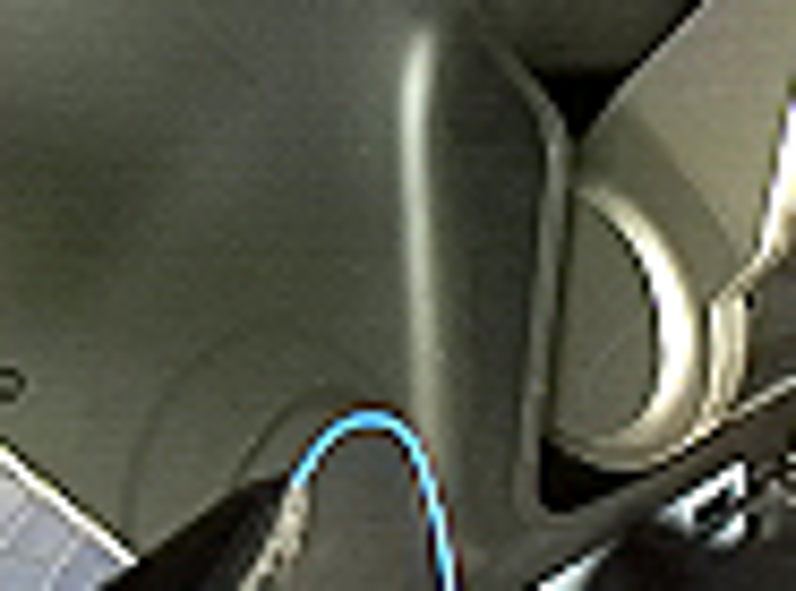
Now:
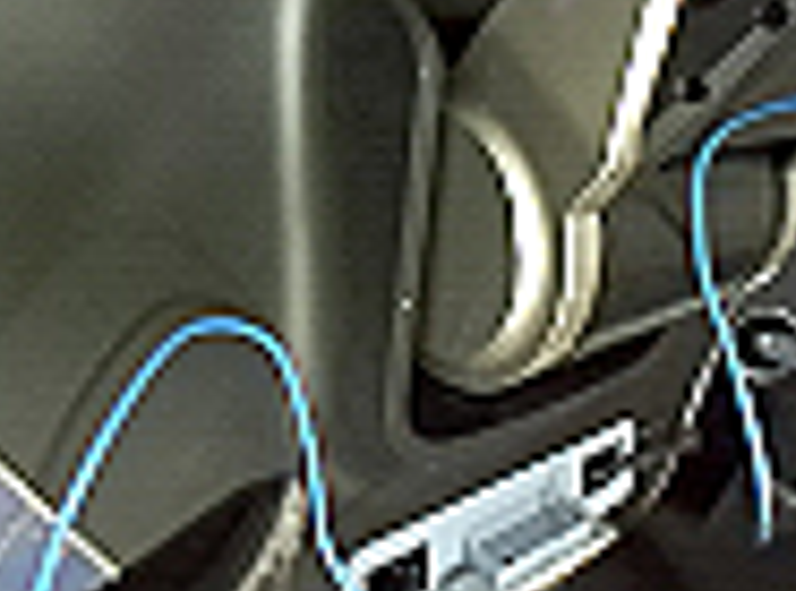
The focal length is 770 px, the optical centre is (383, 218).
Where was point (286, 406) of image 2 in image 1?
[415, 488]
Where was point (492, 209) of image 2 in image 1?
[627, 289]
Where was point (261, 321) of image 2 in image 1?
[391, 408]
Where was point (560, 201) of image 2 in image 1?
[706, 290]
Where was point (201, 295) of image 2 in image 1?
[332, 387]
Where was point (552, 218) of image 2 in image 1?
[697, 305]
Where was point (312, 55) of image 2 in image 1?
[432, 139]
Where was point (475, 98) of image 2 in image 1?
[605, 176]
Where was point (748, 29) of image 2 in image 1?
out of view
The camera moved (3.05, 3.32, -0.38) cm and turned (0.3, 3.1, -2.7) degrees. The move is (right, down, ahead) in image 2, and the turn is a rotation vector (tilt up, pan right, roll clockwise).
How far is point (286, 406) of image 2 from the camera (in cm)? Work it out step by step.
Match in image 1: (415, 488)
Lens distortion: small
Without the rotation = (415, 488) rotated by (-0.3, -3.1, 2.7) degrees = (360, 493)
Parallax in y = 493 - 406 = 87 px
Pixels from centre = 493 - 218 = 275 px
Depth = (focal length * move down - pixels from centre * move ahead) / parallax = (770 * 3.32 - 275 * (-0.38)) / 87 = (2556.4 - (-104.5)) / 87 = 2660.9 / 87 = 30.6 cm
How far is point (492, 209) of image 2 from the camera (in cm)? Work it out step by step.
Match in image 1: (627, 289)
Lens distortion: small
Without the rotation = (627, 289) rotated by (-0.3, -3.1, 2.7) degrees = (578, 302)
Parallax in y = 302 - 209 = 93 px
Pixels from centre = 302 - 218 = 84 px
Depth = (focal length * move down - pixels from centre * move ahead) / parallax = (770 * 3.32 - 84 * (-0.38)) / 93 = (2556.4 - (-31.92)) / 93 = 2588.32 / 93 = 27.8 cm
